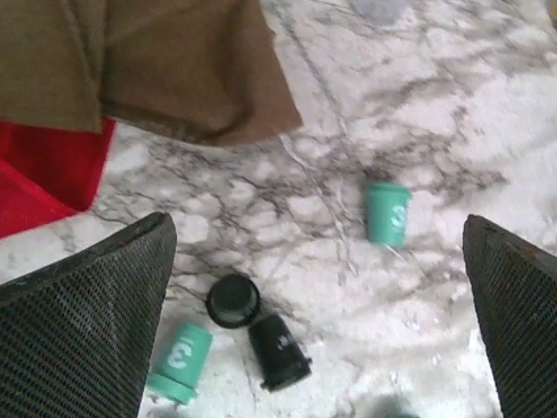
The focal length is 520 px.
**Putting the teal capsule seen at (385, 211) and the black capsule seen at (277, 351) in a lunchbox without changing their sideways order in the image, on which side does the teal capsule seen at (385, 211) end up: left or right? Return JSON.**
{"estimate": "right"}

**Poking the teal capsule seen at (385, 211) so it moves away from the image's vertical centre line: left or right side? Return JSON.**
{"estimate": "left"}

